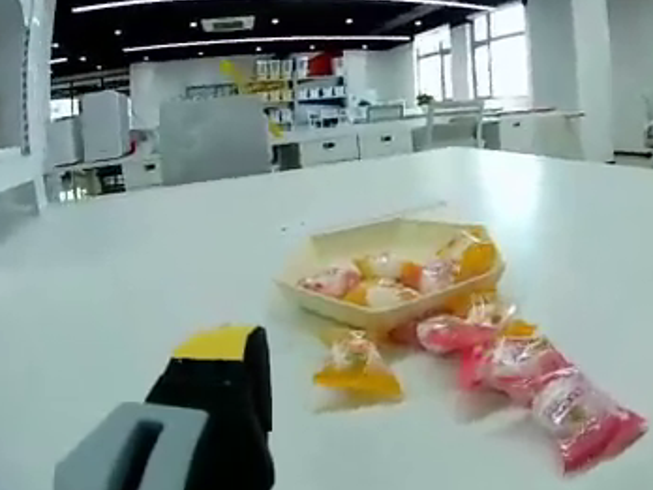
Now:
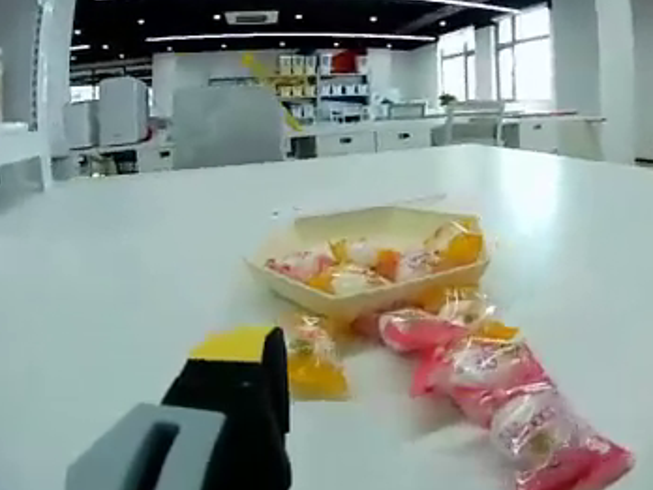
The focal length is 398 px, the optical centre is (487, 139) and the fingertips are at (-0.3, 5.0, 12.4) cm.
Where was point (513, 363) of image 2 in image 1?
[541, 354]
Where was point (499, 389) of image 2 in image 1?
[537, 376]
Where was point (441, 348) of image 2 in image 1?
[480, 347]
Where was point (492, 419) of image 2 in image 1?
[533, 400]
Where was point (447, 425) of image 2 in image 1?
[494, 410]
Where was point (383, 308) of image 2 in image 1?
[418, 317]
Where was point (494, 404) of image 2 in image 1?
[534, 388]
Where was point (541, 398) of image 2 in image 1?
[572, 380]
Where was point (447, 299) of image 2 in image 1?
[473, 304]
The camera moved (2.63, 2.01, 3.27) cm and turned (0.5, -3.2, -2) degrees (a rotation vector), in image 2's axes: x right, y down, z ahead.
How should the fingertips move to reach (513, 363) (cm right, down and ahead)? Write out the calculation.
Same point in image 1: (541, 354)
Lens distortion: too large to triangulate
Depth by eye ≈ 17.0 cm
Right of the camera ≈ 1.2 cm
Down from the camera ≈ 10.8 cm
Offset = (right, down, depth) - fingertips = (1.2, 10.8, 17.0) - (-0.3, 5.0, 12.4) = (1.5, 5.8, 4.6) cm
Is that point where the fingertips would close? no
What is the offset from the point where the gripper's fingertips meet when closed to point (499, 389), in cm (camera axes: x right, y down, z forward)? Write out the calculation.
Same point in image 1: (537, 376)
Lens distortion: too large to triangulate
Depth by eye ≈ 14.9 cm
Right of the camera ≈ 0.5 cm
Down from the camera ≈ 11.0 cm
Offset = (right, down, depth) - fingertips = (0.5, 11.0, 14.9) - (-0.3, 5.0, 12.4) = (0.8, 6.0, 2.5) cm
Is that point where the fingertips would close? no
